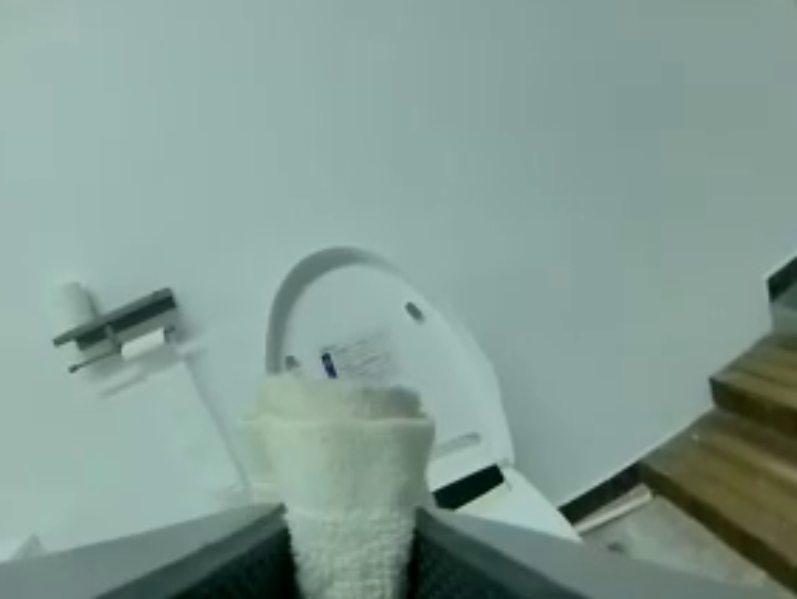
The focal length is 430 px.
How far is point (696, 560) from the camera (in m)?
0.775
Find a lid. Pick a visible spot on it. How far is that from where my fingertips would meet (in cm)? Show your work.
Where the fingertips would meet: at (323, 504), depth ≈ 10.7 cm
Lid: at (349, 317), depth ≈ 83.8 cm
Forward = object depth - fingertip depth = 83.8 - 10.7 = 73.1 cm
Right of the fingertips ≈ 0.5 cm
Down from the fingertips ≈ -2.6 cm
Distance = √(forward² + right² + down²) = √(73.1² + 0.5² + (-2.6)²) = 73.1 cm
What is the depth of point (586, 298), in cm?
102.2
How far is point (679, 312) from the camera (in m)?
1.048
